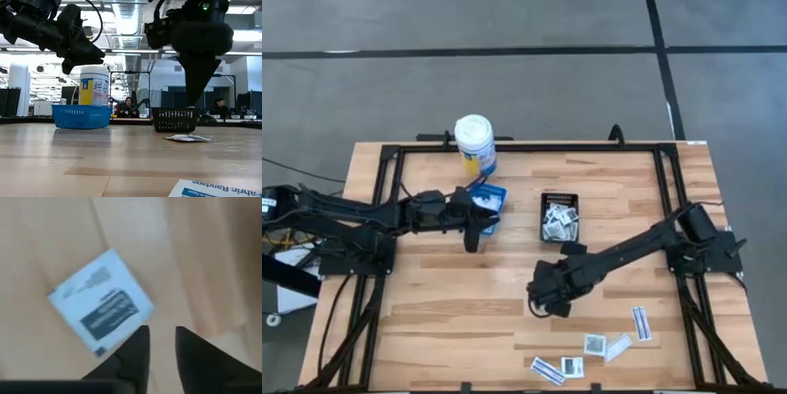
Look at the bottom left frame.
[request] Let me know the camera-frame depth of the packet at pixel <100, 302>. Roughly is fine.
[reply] It's about 15 centimetres away.
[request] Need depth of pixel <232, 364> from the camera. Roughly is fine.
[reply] The depth is 7 centimetres.
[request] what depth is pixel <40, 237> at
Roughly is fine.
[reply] The depth is 14 centimetres.
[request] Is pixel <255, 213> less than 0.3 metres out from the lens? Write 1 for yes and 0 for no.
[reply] 1
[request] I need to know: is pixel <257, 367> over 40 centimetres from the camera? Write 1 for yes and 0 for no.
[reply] 0
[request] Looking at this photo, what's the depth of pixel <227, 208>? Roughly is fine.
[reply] The camera is 16 centimetres from pixel <227, 208>.
